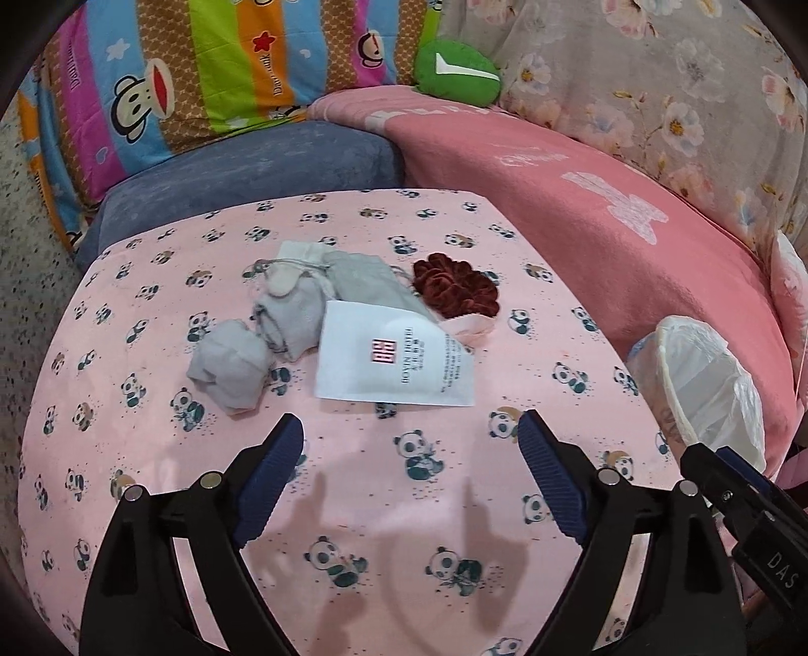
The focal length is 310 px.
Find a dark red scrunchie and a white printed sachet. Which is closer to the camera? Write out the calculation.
Dark red scrunchie: pixel (454, 290), depth ≈ 24.5 cm
White printed sachet: pixel (397, 361), depth ≈ 19.8 cm
Depths: 19.8 < 24.5
Answer: white printed sachet
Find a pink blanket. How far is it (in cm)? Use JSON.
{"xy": [606, 212], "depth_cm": 39.5}
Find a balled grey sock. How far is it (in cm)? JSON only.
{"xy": [226, 370], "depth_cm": 17.5}
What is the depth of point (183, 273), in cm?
27.5
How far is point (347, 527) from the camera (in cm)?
15.3
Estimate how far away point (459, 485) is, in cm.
17.6
